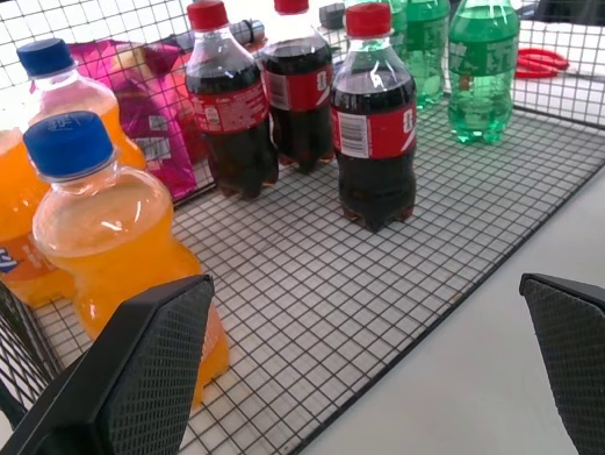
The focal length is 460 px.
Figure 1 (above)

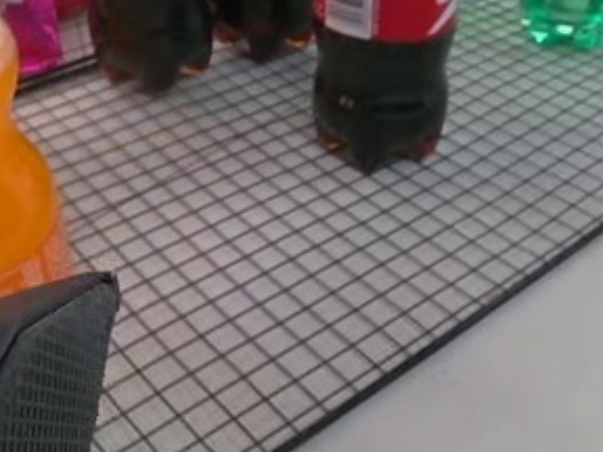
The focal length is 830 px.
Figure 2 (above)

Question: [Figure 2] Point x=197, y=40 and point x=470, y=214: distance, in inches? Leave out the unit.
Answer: 6.6

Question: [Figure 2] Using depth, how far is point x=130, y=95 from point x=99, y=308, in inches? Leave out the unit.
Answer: 13.4

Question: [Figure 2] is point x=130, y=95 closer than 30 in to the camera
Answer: yes

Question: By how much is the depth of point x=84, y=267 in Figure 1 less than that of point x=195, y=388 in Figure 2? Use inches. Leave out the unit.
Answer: 3.3

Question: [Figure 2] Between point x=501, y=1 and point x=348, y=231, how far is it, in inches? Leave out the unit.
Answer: 10.0

